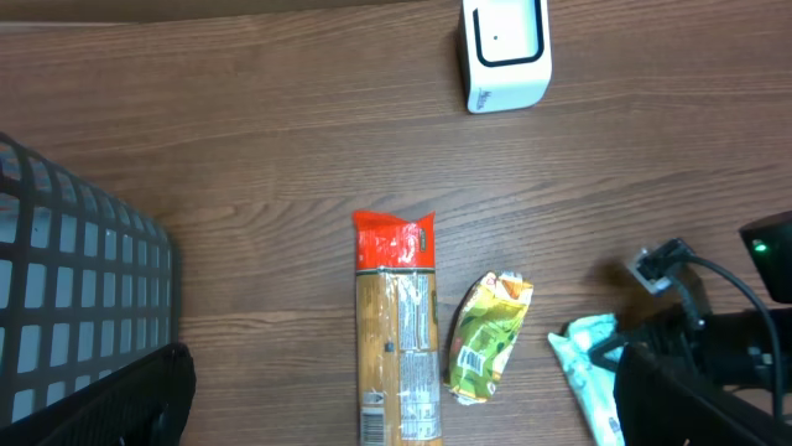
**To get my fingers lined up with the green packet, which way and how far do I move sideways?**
Right: 9.6 cm.

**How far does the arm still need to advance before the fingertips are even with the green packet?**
25.3 cm.

